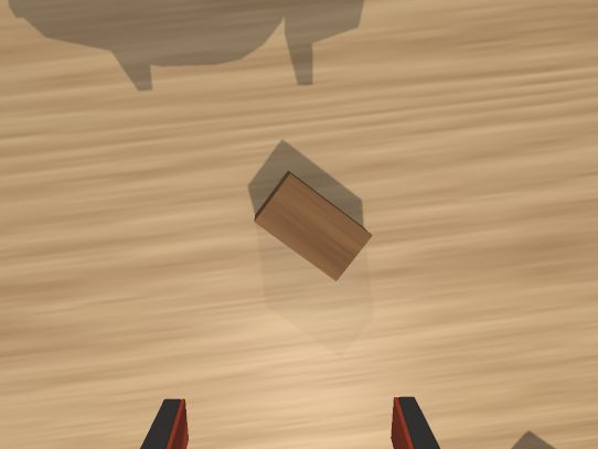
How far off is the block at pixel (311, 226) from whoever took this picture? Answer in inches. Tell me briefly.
9.7 inches.
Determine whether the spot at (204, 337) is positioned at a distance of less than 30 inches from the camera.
yes
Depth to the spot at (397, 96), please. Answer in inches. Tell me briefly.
Depth: 10.2 inches.
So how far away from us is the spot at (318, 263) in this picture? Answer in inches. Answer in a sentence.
It's about 9.8 inches away.
